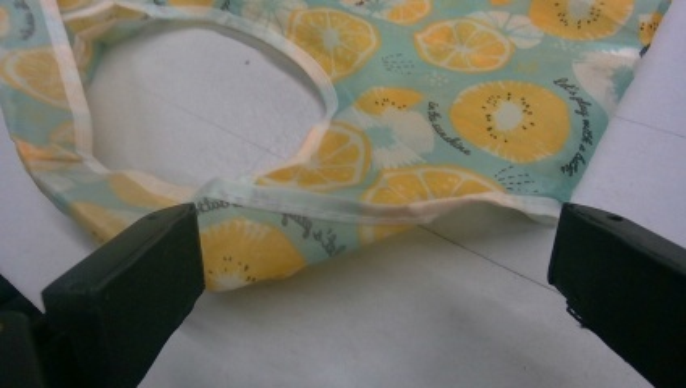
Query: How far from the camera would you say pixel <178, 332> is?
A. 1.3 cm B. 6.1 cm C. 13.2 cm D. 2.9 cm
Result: C. 13.2 cm
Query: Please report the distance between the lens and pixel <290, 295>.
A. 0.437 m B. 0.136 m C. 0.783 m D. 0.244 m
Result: B. 0.136 m
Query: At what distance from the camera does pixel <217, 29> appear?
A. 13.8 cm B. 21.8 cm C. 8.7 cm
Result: B. 21.8 cm
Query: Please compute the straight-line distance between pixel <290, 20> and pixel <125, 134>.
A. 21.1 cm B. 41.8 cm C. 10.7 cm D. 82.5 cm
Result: C. 10.7 cm
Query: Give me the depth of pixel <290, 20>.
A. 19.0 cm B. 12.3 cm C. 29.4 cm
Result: A. 19.0 cm
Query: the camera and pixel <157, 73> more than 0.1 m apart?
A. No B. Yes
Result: B. Yes
